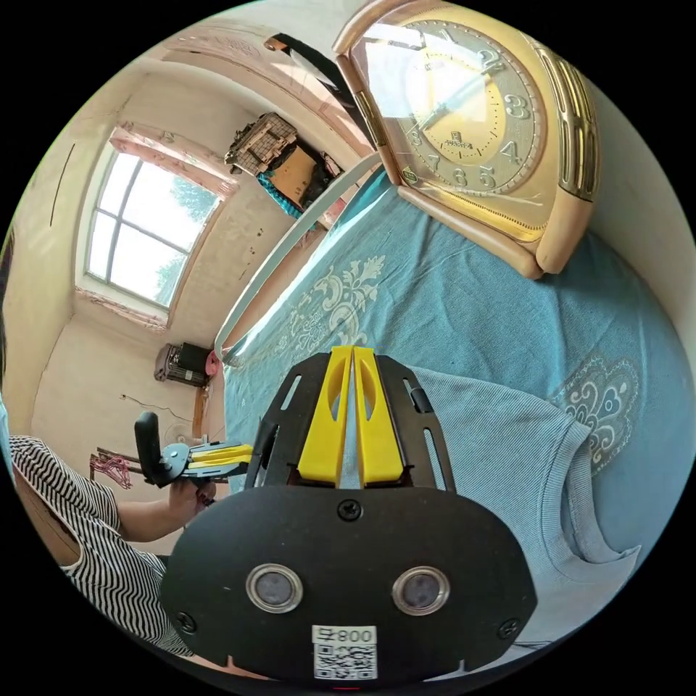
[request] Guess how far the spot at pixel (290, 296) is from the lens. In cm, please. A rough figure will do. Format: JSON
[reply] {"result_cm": 78}
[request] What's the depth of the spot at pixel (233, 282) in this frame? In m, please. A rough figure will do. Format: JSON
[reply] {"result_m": 3.57}
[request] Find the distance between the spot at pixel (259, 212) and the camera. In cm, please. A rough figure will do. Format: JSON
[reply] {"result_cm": 270}
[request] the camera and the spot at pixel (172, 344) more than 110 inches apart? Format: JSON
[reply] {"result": true}
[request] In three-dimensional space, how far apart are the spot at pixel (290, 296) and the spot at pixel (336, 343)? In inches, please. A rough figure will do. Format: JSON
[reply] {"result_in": 15}
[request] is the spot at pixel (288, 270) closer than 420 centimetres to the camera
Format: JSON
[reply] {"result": true}
